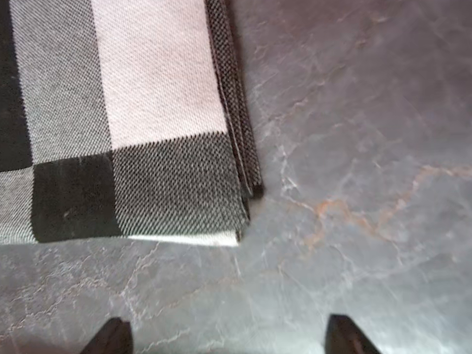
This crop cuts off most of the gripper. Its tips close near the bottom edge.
How far must I translate sideways so my jaws align with the checked scarf at x=73, y=65? Use cm.
Answer: 10.2 cm left.
Please tell me how far I should go up or down in the end effector's frame to center on the checked scarf at x=73, y=65. Use cm.
Answer: 3.7 cm up in the wrist view.
How much reach is still needed along the approach axis to get level with the checked scarf at x=73, y=65? Use cm.
Answer: Close to 15.6 cm.
